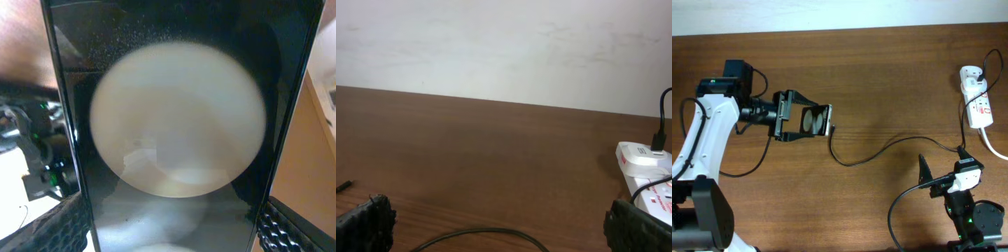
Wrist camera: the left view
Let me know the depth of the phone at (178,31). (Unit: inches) about 2.5in
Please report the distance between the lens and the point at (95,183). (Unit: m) about 0.086m
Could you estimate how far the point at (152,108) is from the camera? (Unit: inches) about 2.9in
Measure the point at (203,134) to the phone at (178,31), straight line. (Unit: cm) about 3.2cm
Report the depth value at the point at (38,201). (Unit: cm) about 45.8cm
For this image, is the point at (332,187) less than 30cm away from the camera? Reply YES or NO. NO
